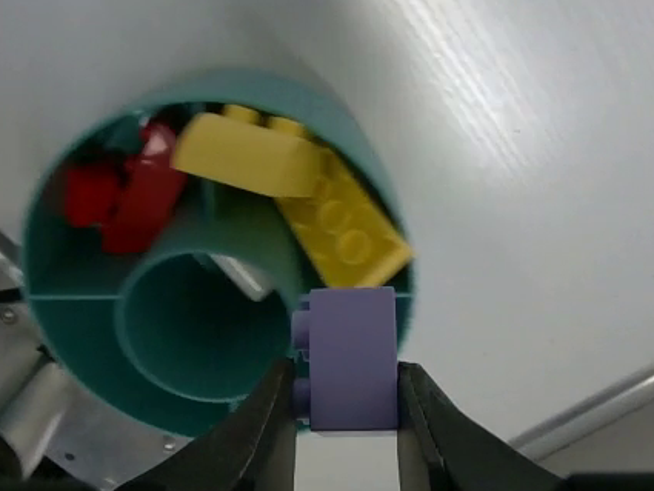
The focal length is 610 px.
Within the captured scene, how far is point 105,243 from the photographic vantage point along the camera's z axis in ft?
0.85

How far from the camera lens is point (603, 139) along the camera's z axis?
0.980ft

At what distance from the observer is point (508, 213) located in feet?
1.03

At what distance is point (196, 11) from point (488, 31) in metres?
0.13

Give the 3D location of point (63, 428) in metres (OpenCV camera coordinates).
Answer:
(-0.148, 0.103, 0.341)

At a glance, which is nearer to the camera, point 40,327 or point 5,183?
point 40,327

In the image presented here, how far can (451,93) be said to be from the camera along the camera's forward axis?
291mm

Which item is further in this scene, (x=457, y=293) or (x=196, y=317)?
(x=457, y=293)

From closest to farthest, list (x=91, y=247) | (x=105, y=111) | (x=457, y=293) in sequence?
(x=91, y=247), (x=105, y=111), (x=457, y=293)

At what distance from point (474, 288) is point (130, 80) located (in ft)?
0.68

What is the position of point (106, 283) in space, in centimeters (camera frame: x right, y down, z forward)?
(-8.5, 1.5, 23.8)

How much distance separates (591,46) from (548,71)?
0.02 meters

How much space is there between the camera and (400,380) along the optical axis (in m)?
0.12

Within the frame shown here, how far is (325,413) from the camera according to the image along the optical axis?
0.13 meters

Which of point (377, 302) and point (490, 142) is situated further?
point (490, 142)

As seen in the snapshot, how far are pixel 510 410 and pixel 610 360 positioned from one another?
68 mm

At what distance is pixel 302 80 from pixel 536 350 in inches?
8.03

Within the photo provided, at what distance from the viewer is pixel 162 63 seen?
288mm

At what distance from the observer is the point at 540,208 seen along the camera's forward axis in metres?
0.31

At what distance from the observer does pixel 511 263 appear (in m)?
0.33

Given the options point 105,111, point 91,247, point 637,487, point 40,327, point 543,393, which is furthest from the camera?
point 543,393

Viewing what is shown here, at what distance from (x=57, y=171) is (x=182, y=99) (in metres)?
0.06

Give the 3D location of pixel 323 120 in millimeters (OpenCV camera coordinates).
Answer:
(-1, -44, 219)
